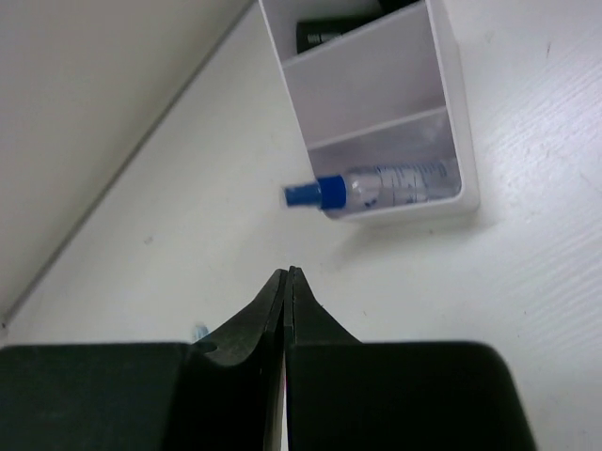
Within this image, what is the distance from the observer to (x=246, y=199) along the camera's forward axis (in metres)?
0.396

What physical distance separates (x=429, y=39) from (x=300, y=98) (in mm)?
85

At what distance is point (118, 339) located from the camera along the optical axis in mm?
503

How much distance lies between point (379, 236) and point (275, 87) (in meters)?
0.195

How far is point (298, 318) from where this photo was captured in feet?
0.303

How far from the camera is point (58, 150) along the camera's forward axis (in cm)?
49.0

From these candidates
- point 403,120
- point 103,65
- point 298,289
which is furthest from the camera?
point 103,65

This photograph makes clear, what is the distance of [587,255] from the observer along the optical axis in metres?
0.237

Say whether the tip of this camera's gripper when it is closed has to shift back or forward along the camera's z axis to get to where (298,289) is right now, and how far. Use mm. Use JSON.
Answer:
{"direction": "back", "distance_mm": 33}

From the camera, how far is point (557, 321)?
24.3 cm

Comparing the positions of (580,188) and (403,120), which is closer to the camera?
(403,120)

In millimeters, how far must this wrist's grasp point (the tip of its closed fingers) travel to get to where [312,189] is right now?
98

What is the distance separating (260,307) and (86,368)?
70 mm

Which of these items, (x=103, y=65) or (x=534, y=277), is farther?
(x=103, y=65)

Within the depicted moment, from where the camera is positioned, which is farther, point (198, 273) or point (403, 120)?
point (198, 273)

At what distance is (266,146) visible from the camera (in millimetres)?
387

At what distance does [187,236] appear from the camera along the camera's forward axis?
0.442m

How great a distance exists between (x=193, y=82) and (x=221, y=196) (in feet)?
0.525

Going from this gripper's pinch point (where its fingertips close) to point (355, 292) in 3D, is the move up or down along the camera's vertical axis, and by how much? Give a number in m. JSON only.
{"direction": "down", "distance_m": 0.037}

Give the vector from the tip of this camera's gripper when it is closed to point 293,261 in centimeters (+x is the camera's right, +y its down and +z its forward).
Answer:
(-0.4, 1.3, 21.0)

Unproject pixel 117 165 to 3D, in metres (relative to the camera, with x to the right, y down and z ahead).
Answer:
(-0.278, -0.093, 0.552)

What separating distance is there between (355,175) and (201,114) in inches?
10.85

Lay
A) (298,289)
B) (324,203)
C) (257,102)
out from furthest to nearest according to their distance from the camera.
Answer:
(257,102) → (324,203) → (298,289)

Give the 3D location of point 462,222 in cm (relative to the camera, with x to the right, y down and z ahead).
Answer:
(12.1, -0.5, 28.0)

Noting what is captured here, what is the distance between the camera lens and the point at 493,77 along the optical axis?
274mm

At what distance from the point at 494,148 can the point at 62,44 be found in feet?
1.415

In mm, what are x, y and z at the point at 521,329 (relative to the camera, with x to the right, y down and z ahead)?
(151, 70, 254)
